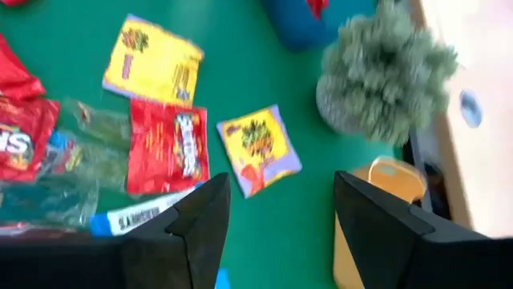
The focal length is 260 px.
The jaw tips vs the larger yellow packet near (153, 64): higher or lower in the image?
lower

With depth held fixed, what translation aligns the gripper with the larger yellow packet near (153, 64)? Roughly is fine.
left 11 cm; up 4 cm

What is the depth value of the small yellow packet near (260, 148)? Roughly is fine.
28 cm

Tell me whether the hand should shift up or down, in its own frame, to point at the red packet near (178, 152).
down

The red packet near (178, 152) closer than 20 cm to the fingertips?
yes

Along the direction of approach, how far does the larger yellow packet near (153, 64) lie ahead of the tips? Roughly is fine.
16 cm

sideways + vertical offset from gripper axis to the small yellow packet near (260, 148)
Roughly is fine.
left 1 cm; down 5 cm

